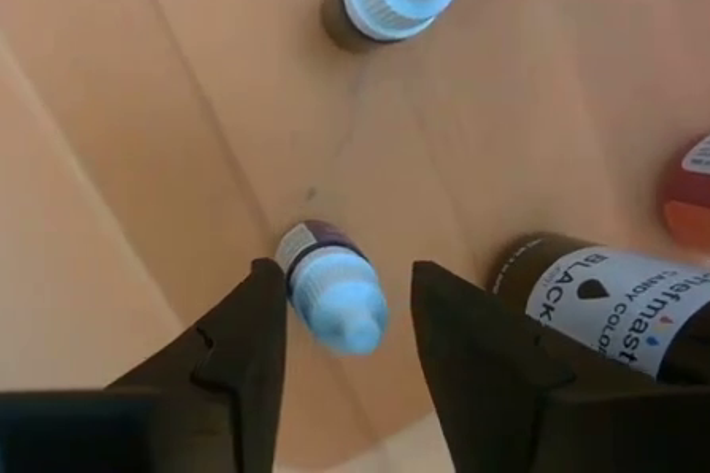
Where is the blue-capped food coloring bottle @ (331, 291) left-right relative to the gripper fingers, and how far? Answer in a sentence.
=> The left/right displacement of the blue-capped food coloring bottle @ (331, 291) relative to the tool tip is 0.5 cm to the left.
